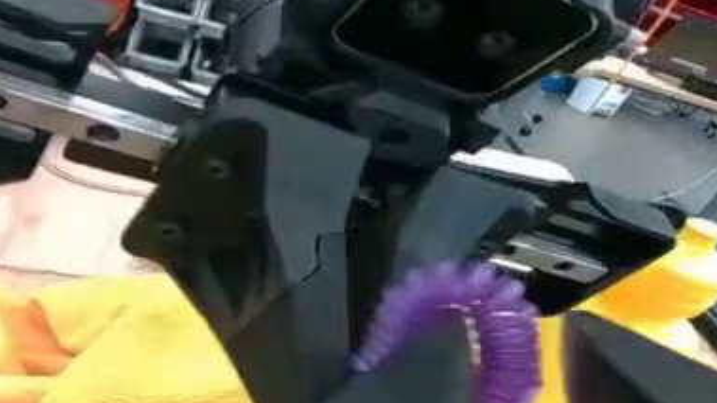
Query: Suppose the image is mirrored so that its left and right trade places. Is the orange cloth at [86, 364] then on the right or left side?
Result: right
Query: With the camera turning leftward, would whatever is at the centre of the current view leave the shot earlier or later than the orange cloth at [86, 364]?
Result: earlier
